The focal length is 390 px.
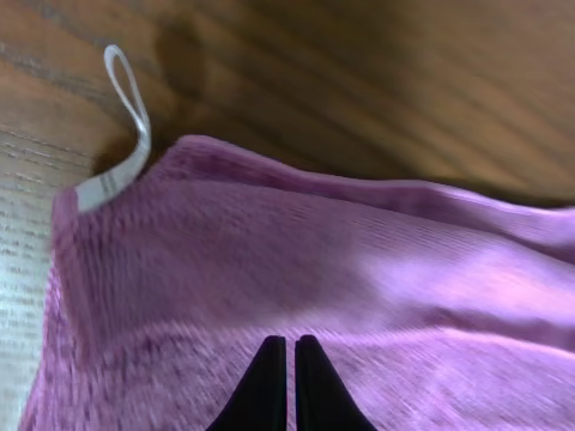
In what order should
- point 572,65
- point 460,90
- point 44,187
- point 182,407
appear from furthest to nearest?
point 572,65, point 460,90, point 182,407, point 44,187

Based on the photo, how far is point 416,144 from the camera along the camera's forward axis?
156 millimetres

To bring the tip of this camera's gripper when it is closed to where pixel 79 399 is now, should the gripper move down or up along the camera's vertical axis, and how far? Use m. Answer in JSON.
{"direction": "down", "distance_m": 0.023}

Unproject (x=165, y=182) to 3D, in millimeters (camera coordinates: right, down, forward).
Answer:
(-38, -10, 120)

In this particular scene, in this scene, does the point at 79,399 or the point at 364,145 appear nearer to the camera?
the point at 79,399

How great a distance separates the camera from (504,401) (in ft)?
0.68

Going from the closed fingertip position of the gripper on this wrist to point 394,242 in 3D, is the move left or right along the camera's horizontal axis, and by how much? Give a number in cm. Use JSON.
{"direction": "right", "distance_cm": 4.4}

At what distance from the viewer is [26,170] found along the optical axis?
10.9 centimetres

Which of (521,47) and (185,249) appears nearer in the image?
(185,249)

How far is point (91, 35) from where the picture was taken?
0.352ft

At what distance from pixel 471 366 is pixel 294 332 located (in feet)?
0.34

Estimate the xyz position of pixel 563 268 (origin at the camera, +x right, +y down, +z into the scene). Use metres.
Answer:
(0.139, 0.027, 0.195)

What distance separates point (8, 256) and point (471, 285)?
177mm

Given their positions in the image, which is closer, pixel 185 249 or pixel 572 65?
pixel 185 249

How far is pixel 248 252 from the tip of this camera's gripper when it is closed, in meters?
0.04

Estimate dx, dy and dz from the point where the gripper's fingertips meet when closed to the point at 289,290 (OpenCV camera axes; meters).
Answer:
(0.002, -0.007, 0.044)

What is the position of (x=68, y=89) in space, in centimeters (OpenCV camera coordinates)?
(-6.1, -3.6, 10.8)

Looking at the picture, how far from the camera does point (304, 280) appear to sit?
0.14 metres

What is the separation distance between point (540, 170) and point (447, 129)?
6.3 cm

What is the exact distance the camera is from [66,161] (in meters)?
0.11

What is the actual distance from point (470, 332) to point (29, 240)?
183 millimetres

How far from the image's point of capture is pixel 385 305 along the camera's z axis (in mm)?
159

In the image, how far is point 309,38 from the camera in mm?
130

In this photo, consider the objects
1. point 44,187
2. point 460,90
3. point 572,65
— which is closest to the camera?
point 44,187

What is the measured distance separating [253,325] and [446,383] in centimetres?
11.0

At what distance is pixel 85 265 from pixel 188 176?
0.132ft

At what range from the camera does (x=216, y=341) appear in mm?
134
